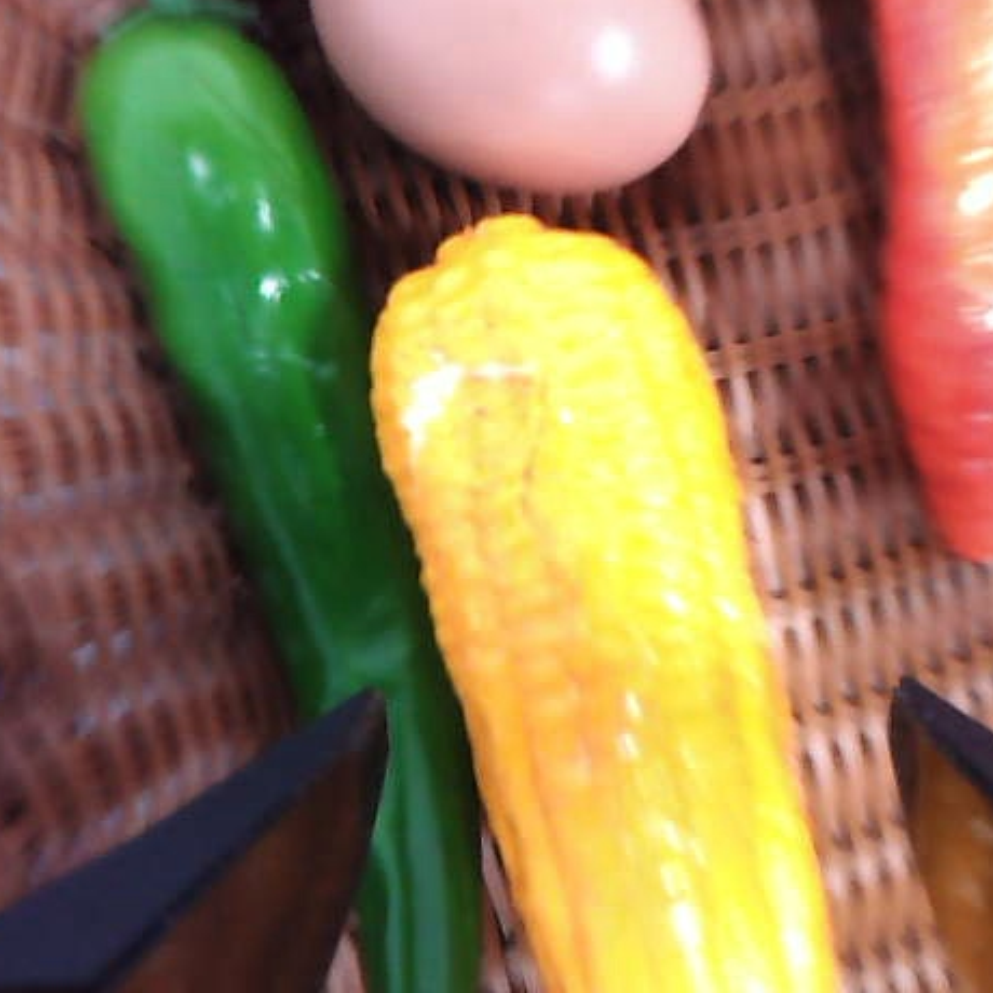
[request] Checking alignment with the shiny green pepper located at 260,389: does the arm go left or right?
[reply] left
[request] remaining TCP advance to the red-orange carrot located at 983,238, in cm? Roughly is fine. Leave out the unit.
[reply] 5
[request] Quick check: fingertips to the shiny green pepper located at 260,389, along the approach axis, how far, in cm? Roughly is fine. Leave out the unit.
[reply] 3
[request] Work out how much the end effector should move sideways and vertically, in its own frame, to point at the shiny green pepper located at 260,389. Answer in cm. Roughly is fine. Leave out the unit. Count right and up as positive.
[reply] -6, 3
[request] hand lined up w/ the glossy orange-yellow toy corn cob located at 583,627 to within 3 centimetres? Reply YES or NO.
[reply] YES.
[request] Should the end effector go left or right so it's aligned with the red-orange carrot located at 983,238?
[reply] right
